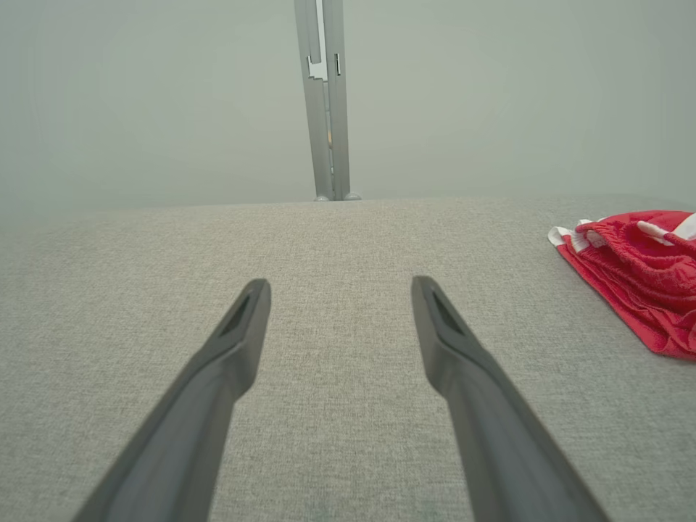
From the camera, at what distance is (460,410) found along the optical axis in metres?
0.075

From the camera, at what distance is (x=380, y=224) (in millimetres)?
378

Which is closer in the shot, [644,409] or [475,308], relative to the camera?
[644,409]

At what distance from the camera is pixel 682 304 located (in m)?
0.231

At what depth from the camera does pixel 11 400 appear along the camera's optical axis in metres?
0.211

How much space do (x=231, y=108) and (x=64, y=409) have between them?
0.598 meters

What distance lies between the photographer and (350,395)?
0.207 m

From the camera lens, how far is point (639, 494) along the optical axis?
16.5cm

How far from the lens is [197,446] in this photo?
0.062m

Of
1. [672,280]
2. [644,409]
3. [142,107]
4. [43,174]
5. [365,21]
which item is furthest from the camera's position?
[43,174]

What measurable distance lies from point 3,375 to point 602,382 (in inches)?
15.17

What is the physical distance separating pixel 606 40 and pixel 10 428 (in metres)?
0.894

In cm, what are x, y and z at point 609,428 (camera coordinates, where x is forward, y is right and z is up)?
(19.0, 13.6, -8.7)

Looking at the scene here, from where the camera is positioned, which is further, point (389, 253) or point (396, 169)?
point (396, 169)

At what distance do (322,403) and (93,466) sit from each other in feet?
0.414

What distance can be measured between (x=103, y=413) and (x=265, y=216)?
0.261m

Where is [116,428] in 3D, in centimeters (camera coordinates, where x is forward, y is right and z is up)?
(19.5, -13.2, -9.6)

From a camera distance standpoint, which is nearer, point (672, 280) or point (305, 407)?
point (305, 407)

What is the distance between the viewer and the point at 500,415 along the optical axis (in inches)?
2.67

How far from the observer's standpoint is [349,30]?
0.599m

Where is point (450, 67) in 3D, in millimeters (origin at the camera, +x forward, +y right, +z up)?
(630, 180, 338)

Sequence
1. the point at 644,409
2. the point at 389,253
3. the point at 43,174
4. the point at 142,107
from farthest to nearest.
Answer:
the point at 43,174, the point at 142,107, the point at 389,253, the point at 644,409

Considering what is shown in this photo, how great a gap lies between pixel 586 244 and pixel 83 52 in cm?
82.9
